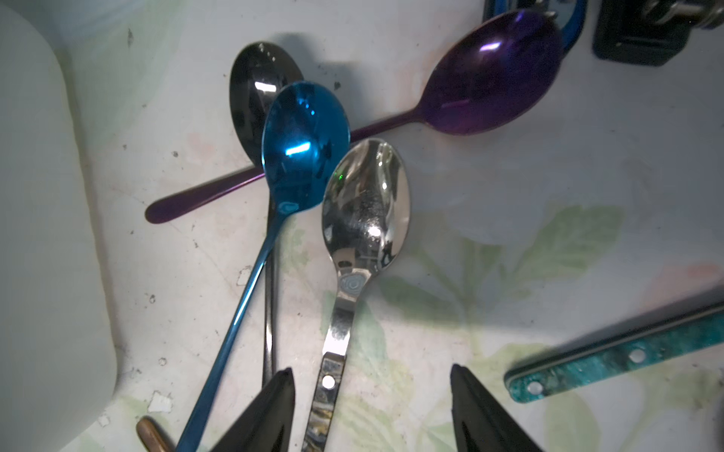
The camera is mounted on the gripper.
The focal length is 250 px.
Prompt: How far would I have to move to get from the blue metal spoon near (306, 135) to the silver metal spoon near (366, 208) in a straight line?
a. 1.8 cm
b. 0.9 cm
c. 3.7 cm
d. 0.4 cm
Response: c

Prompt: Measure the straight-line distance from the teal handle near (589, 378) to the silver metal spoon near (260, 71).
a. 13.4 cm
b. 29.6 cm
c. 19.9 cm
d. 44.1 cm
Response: c

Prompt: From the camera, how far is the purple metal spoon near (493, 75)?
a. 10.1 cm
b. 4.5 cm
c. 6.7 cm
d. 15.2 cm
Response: a

